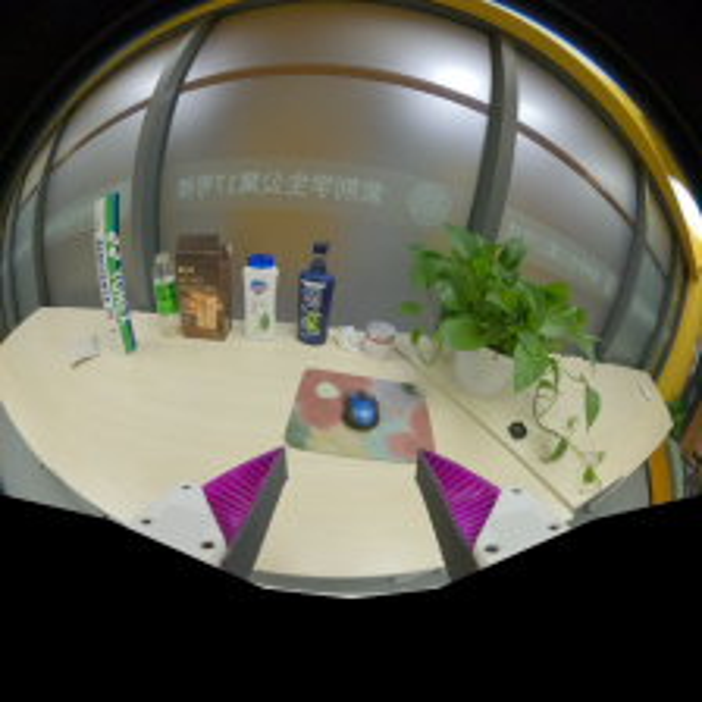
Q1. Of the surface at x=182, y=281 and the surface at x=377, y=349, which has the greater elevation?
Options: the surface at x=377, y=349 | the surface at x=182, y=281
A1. the surface at x=182, y=281

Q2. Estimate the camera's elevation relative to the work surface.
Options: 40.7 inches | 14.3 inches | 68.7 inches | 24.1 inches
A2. 14.3 inches

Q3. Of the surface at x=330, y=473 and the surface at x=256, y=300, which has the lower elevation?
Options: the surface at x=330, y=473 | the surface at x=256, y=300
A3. the surface at x=330, y=473

